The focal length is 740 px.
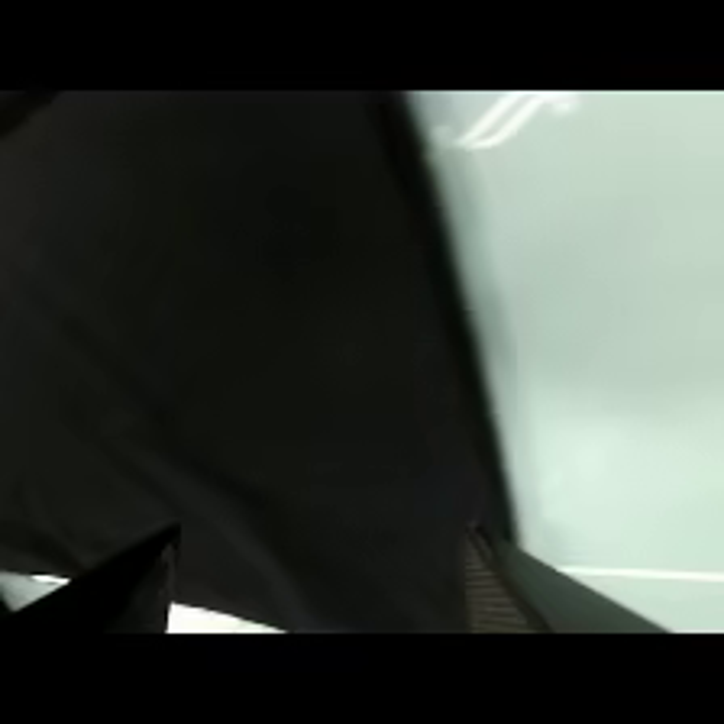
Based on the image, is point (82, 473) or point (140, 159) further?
point (82, 473)

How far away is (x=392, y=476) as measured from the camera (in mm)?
242

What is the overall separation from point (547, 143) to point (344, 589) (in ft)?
0.57

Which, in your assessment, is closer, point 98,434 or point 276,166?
point 276,166

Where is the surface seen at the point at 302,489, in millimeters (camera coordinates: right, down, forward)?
(-4, 32, 272)

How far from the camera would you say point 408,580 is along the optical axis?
0.26m

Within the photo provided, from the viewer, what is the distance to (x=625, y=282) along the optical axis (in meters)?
0.17

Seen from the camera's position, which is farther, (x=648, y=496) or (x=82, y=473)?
(x=82, y=473)

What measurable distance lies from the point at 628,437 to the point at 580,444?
0.51 inches

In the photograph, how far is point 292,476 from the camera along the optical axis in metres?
0.27

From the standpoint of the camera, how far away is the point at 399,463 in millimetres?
238

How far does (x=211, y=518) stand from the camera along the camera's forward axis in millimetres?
314

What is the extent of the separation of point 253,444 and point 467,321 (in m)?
0.11

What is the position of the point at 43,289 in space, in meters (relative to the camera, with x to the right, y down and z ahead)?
(-0.116, -0.049, 0.318)

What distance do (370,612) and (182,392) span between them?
0.363ft

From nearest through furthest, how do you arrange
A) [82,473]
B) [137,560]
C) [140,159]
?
[137,560] → [140,159] → [82,473]

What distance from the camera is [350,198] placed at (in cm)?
20.9

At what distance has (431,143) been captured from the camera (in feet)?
0.62

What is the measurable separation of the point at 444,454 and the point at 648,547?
2.40 inches

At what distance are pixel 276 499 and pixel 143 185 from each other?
0.12 metres

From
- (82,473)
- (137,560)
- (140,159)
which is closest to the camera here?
(137,560)

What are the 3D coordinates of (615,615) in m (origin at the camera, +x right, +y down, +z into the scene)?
(0.057, 0.040, 0.140)

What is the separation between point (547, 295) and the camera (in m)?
0.19
